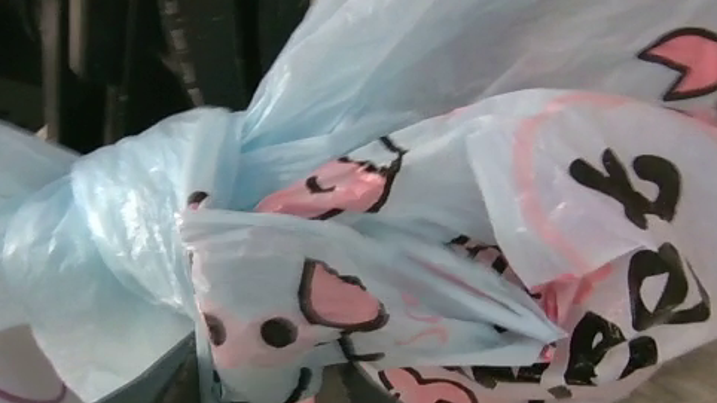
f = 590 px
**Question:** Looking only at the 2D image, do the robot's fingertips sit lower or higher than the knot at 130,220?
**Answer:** Lower.

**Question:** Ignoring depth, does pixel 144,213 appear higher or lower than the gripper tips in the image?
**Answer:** Higher.

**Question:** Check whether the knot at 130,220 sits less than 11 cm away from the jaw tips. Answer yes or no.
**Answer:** Yes.

